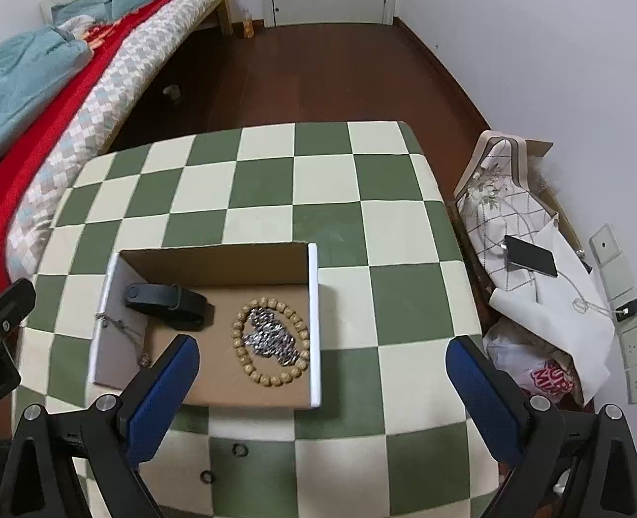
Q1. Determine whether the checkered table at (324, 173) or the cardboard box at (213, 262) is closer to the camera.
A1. The cardboard box

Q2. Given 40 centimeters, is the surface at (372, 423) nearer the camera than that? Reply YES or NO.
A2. YES

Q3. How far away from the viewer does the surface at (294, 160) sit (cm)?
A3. 37.1 centimeters

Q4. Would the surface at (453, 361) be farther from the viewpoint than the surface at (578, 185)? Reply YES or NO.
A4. NO

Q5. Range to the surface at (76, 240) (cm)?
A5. 32.4 centimeters

